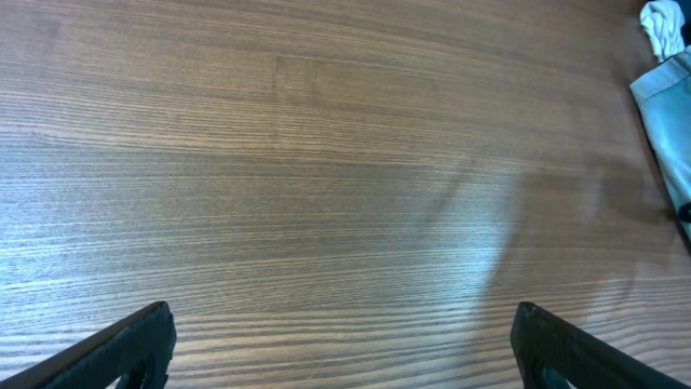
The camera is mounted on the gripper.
<question>distance from camera to pixel (590, 92) (meters)? Answer in JSON.</question>
<answer>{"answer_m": 0.459}</answer>
<question>distance from camera to pixel (257, 312) (meters)? Answer in JSON.</question>
<answer>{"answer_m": 0.245}</answer>
<question>distance from camera to pixel (442, 144) (meters)? Answer in JSON.</question>
<answer>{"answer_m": 0.347}</answer>
<question>distance from camera to pixel (199, 293) (meters)? Answer in JSON.</question>
<answer>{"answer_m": 0.236}</answer>
<question>distance from camera to pixel (549, 281) (meters)? Answer in JSON.</question>
<answer>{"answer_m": 0.340}</answer>
